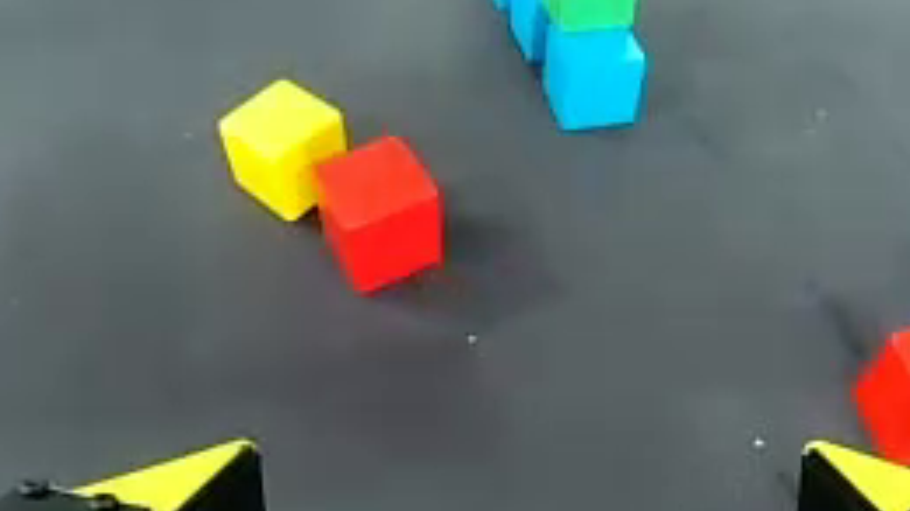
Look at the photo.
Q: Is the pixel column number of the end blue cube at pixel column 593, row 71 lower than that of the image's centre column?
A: no
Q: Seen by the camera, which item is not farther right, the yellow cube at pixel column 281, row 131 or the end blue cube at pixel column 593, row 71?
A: the yellow cube
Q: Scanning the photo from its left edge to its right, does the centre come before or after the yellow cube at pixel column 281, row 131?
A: after
